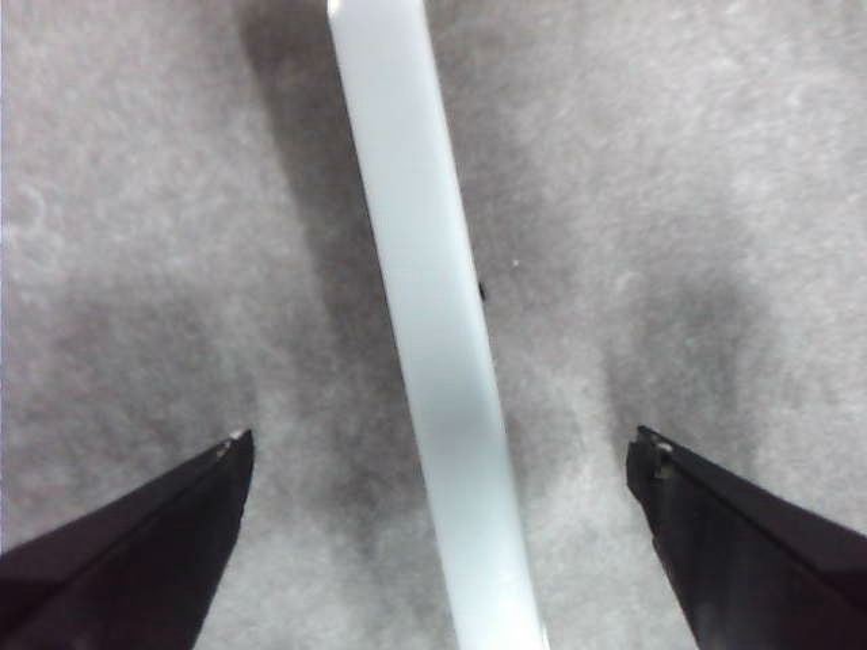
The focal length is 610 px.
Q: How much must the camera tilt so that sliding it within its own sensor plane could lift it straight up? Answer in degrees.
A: 85
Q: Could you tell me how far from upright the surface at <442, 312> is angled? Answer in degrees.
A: 78
